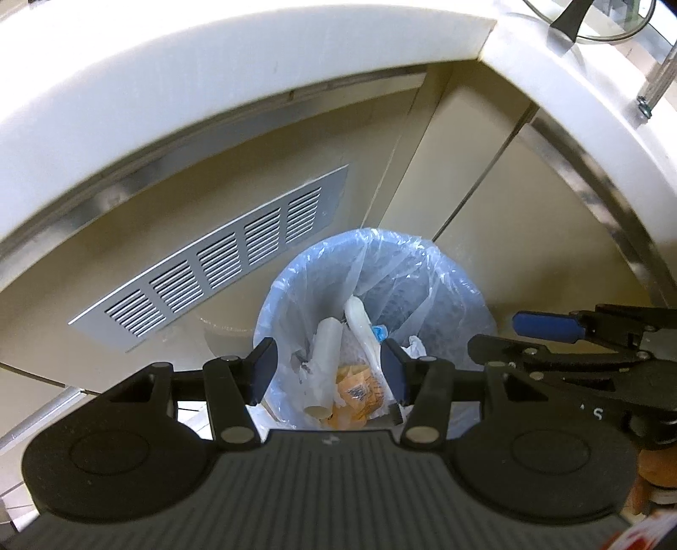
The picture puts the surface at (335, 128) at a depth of 18.5 cm.
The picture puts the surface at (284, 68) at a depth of 9.7 cm.
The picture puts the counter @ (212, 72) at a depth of 8.0 cm.
